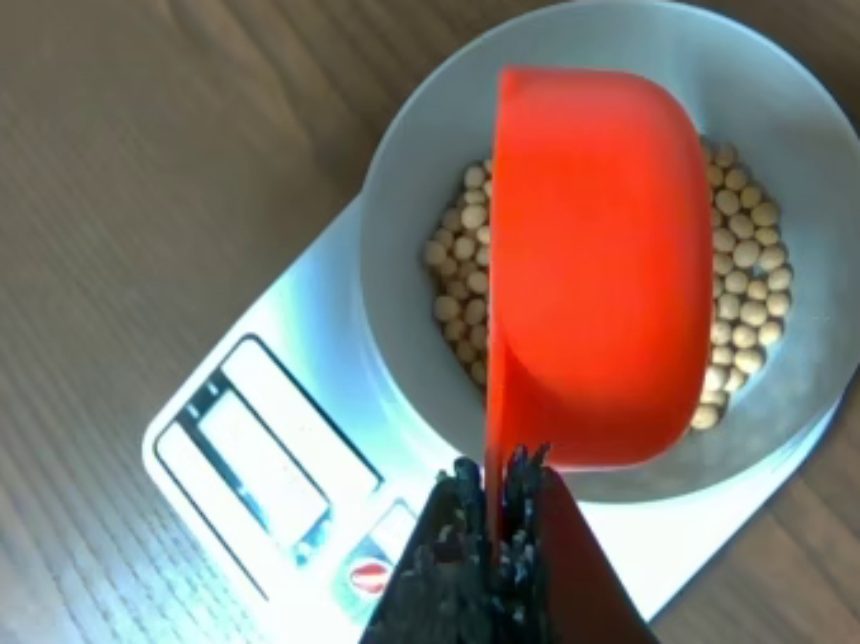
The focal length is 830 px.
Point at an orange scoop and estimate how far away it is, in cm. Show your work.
Location: (602, 254)
Edge pixels: (491, 287), (709, 291)
Apparent span = sqrt((709 - 491)**2 + (291 - 287)**2) = 218 px
Actual span ~ 2.7 cm
Distance = focal length * actual span / apparent span = 830 * 2.7 / 218 = 10.3 cm
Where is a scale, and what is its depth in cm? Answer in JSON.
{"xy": [298, 457], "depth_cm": 25.9}
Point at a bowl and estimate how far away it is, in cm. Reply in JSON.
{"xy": [754, 100], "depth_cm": 20.2}
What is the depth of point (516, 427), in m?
0.100
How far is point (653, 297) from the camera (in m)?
0.100
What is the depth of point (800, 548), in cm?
24.1
